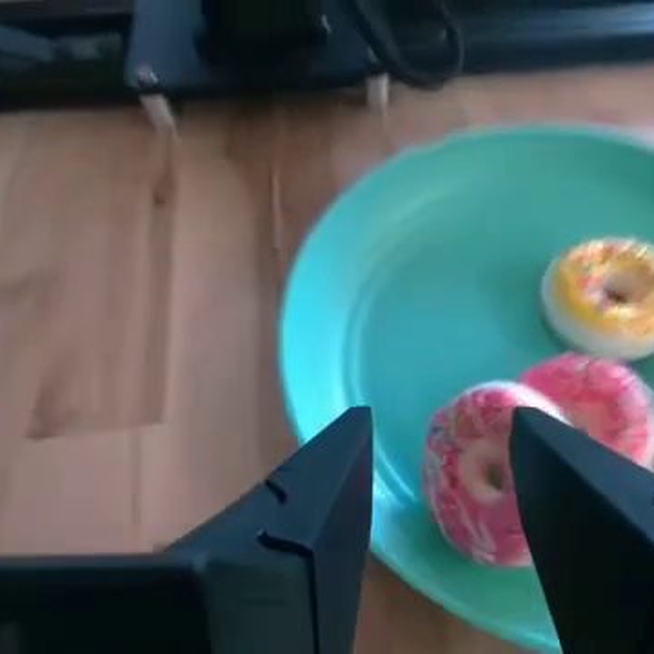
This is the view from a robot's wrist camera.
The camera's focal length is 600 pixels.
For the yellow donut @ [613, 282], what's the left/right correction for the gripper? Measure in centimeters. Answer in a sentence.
For the fingers to line up with the yellow donut @ [613, 282], the hand should shift 6.5 centimeters right.

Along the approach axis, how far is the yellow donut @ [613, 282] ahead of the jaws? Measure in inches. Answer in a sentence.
Measured along the approach axis, the fingertips are short of the yellow donut @ [613, 282] by 4.1 inches.

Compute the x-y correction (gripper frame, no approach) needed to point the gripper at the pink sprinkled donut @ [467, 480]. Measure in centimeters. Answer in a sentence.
It's 0.9 centimeters right and 3.9 centimeters down in the gripper's frame.

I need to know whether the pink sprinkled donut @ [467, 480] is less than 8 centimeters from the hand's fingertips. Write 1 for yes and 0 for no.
1

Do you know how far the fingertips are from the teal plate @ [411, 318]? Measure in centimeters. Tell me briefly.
The teal plate @ [411, 318] lies roughly 11.2 centimeters from the fingertips.

